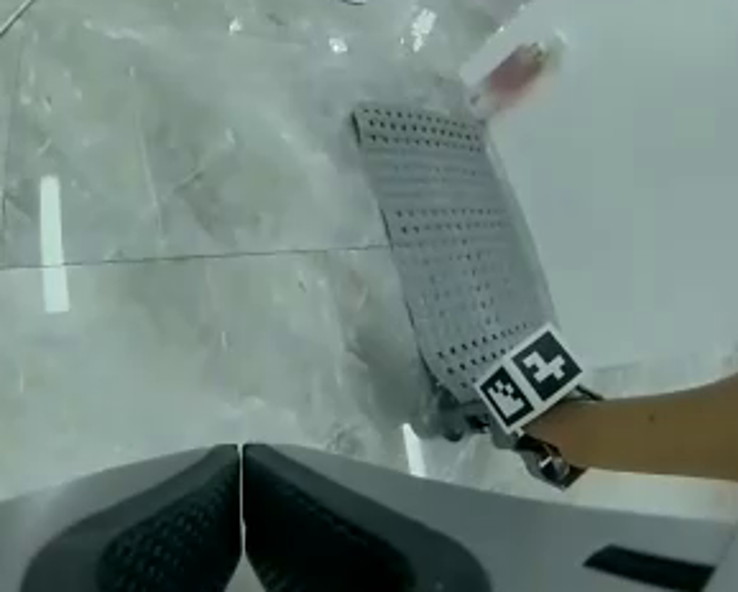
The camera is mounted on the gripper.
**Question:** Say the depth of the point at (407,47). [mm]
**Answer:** 797 millimeters from the camera.

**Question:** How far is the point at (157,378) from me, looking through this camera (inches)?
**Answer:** 14.2 inches from the camera.

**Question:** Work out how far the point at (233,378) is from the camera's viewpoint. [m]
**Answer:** It's roughly 0.414 meters from the lens.

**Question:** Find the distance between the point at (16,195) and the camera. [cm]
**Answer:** 29.4 centimeters or so.

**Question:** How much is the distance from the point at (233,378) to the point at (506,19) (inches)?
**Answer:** Best guess: 61.6 inches.

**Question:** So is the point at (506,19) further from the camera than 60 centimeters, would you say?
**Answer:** Yes

